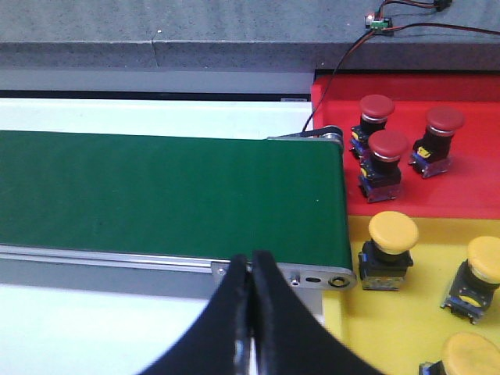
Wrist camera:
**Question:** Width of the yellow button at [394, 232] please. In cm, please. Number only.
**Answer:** 3.7

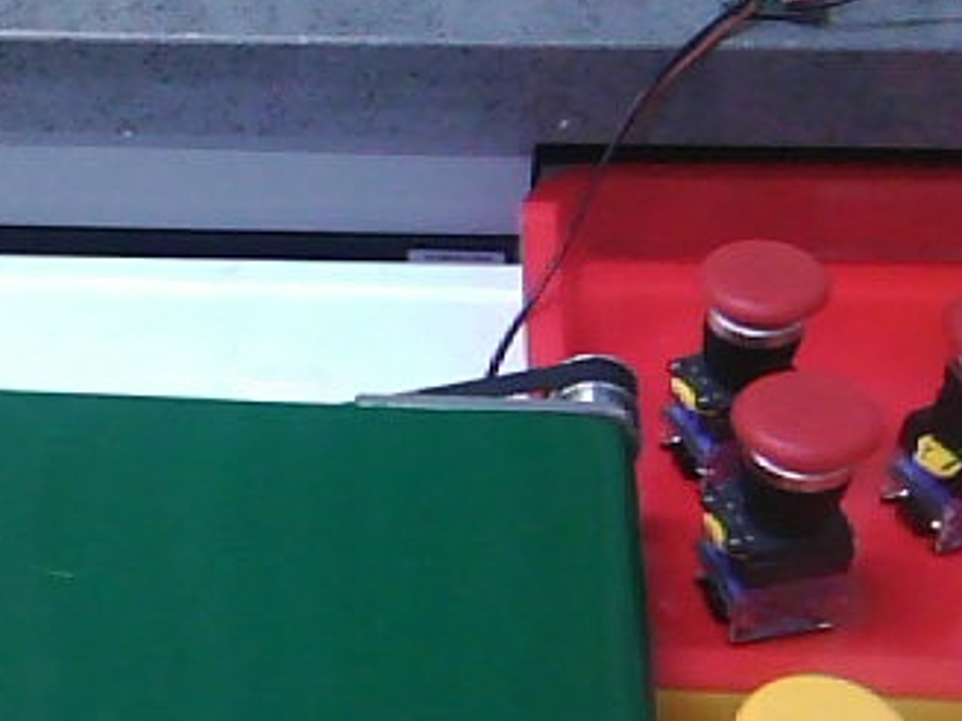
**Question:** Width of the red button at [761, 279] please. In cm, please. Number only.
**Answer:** 3.4

